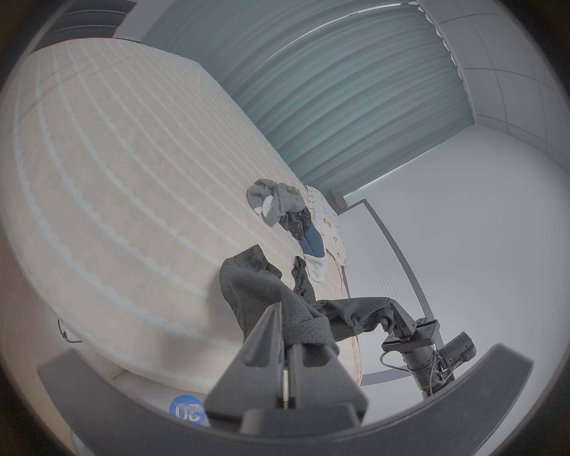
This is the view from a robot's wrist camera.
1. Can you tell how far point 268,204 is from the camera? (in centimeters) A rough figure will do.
Roughly 55 cm.
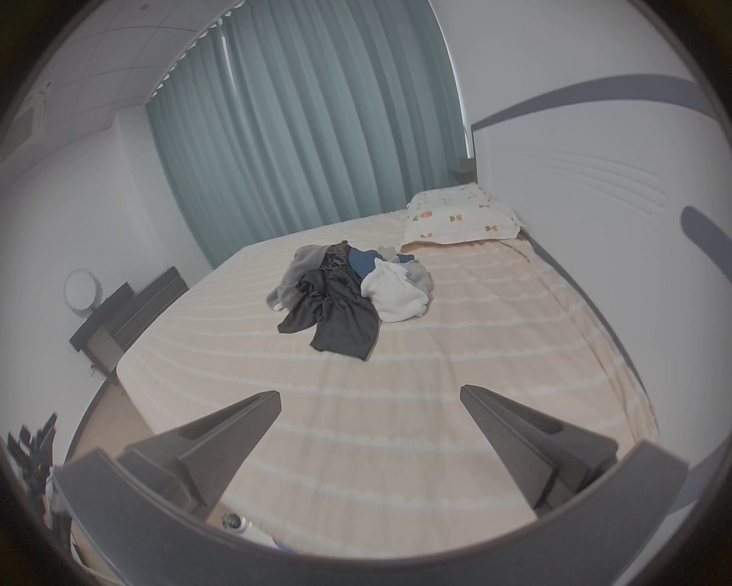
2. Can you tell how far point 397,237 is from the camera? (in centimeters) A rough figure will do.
Roughly 82 cm.
